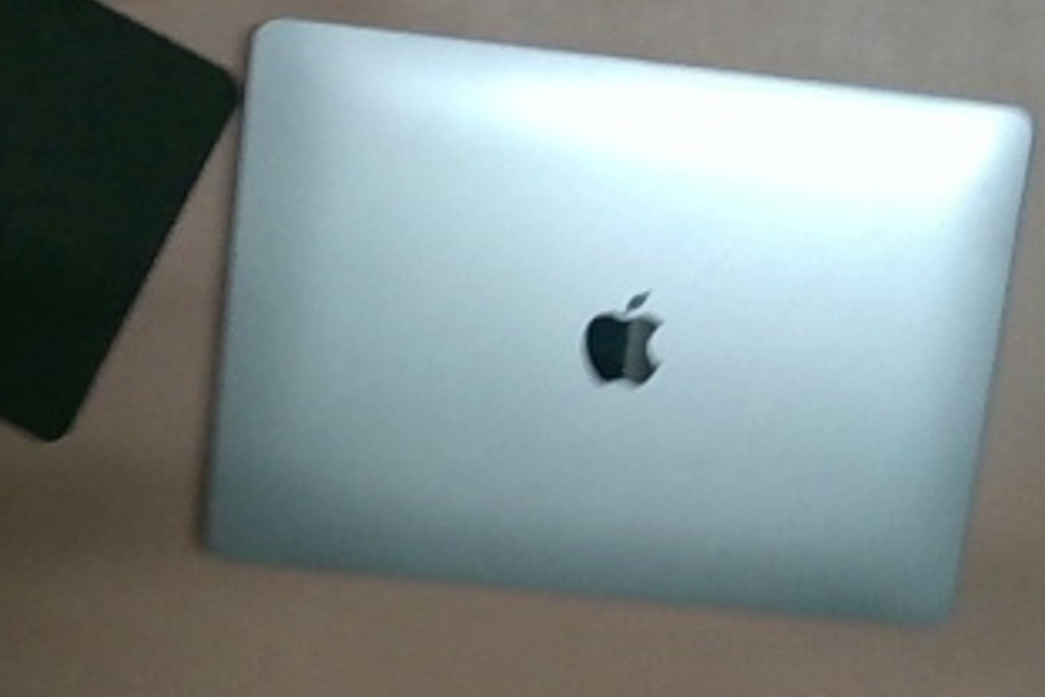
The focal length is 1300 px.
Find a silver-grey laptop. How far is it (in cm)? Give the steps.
Pixel: (587, 323)
Endpoints: (230, 285), (993, 370)
Size in pixels = √((993 - 230)² + (370 - 285)²) = 768 px
Real size ≈ 30.3 cm
Depth = focal length × real size / size in pixels = 1300 × 30.3 / 768 = 51.3 cm
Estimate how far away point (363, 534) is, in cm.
51.3
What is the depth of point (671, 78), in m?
0.495
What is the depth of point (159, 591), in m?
0.518
